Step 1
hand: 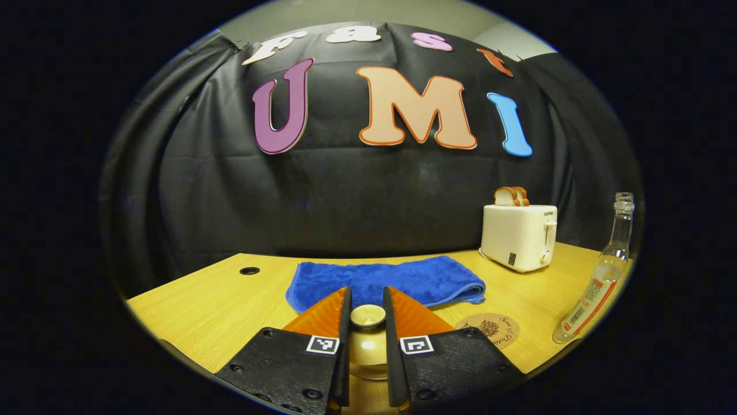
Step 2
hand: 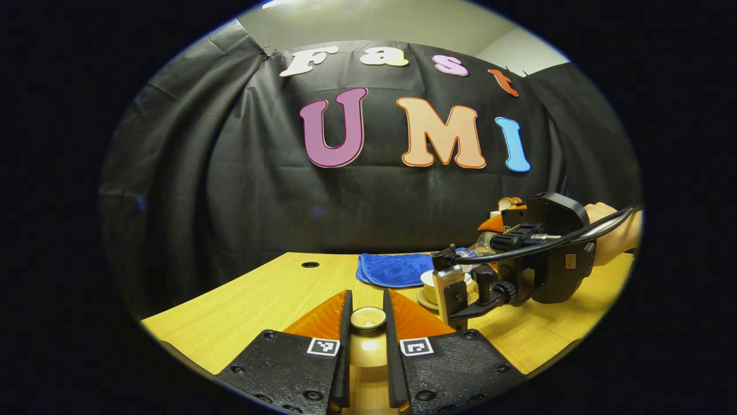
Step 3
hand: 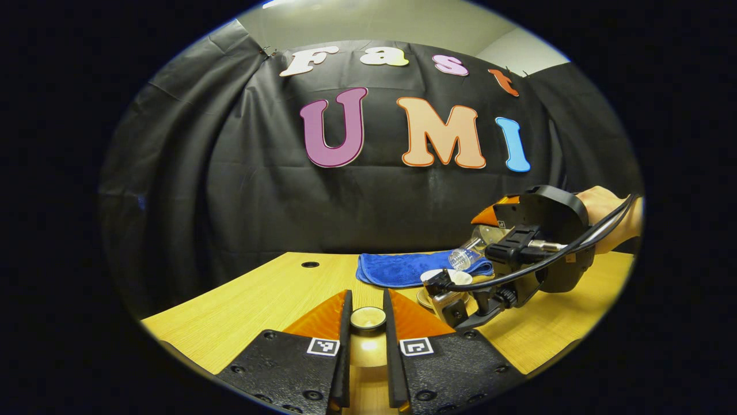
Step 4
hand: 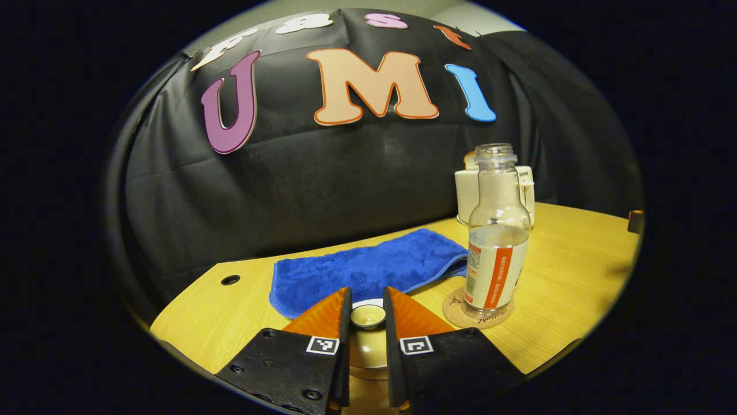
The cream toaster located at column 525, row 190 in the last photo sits 26.9cm from the camera.
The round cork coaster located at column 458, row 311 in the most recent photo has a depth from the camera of 16.4cm.
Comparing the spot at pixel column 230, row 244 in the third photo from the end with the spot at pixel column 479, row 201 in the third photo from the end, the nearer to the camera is the spot at pixel column 230, row 244 in the third photo from the end.
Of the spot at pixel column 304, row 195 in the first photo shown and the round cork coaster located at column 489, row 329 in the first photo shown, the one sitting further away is the spot at pixel column 304, row 195 in the first photo shown.
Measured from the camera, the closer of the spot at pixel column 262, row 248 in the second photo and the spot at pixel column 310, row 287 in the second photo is the spot at pixel column 310, row 287 in the second photo.
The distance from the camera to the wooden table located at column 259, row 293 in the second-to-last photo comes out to 27.8cm.
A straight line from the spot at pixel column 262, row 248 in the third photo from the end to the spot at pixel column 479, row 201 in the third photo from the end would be 80.4cm long.
